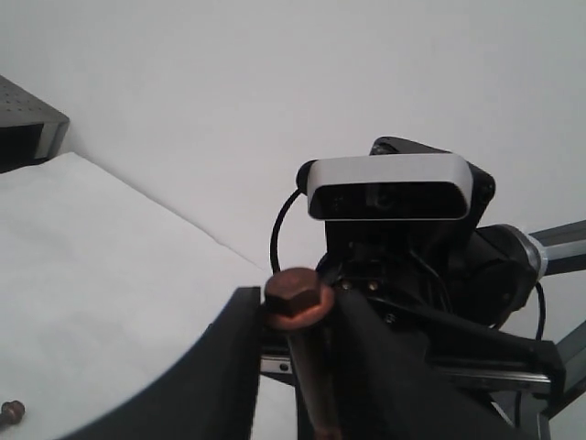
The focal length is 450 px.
Q1. Does the camera see the bolt at 313,386 from a shorter distance than the spot at 230,416? Return JSON.
A1. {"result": false}

Q2. What's nearer the camera in this picture, the spot at 535,367 or the spot at 194,138? Return JSON.
A2. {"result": "spot at 535,367"}

Q3. Figure out whether the spot at 34,374 or the spot at 186,210 is nearer the camera. Return JSON.
A3. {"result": "spot at 34,374"}

Q4. how far between the spot at 102,113 and the bolt at 313,386
Give it in inches. Return JSON.
A4. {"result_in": 31.4}

Q5. Compute the depth of the spot at 448,353 in camera coordinates. Give it in inches. Return JSON.
A5. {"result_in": 8.0}

Q6. From this vantage point, how far off is the spot at 102,113? Give it in inches. Return JSON.
A6. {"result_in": 31.6}

